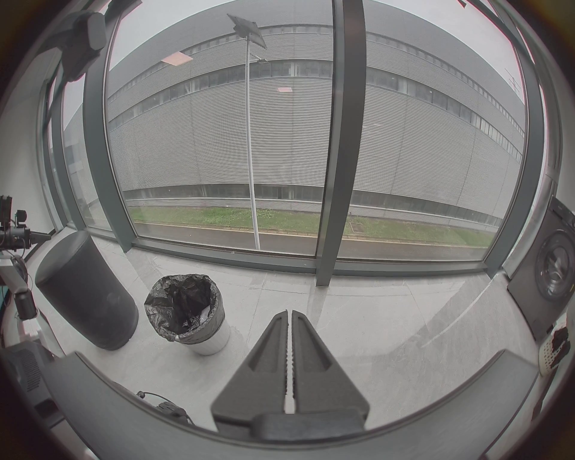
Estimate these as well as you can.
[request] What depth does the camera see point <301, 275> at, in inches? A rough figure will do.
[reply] The camera is 31 in from point <301, 275>.
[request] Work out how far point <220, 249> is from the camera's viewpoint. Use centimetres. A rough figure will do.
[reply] Roughly 89 cm from the viewpoint.
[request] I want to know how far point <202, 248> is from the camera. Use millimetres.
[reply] Roughly 893 mm from the viewpoint.
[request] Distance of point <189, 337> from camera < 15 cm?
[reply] No.
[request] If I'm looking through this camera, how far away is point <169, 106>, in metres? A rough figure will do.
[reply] Point <169, 106> sits about 0.48 m away.
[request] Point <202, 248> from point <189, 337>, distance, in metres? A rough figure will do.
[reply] 0.65 m or so.
